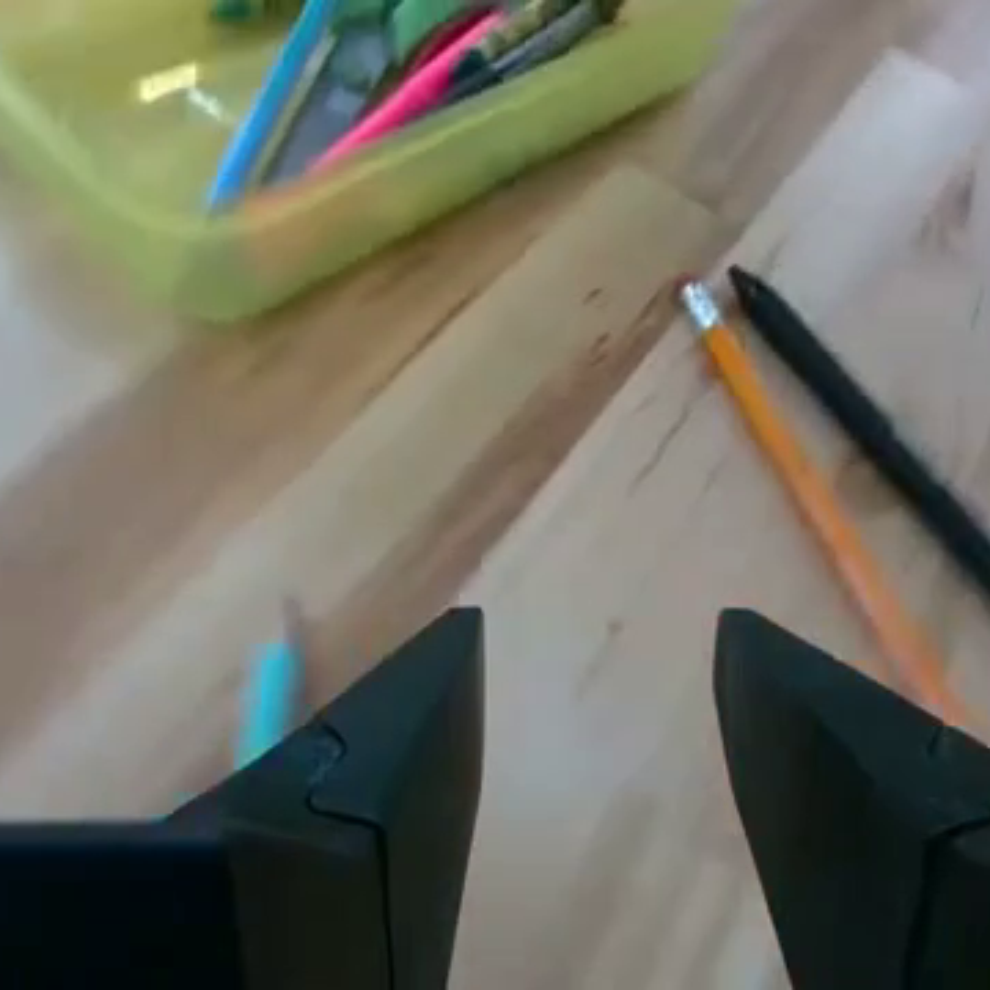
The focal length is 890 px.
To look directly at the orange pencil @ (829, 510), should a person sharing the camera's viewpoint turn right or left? right
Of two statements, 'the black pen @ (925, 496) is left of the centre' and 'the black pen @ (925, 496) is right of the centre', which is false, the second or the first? the first
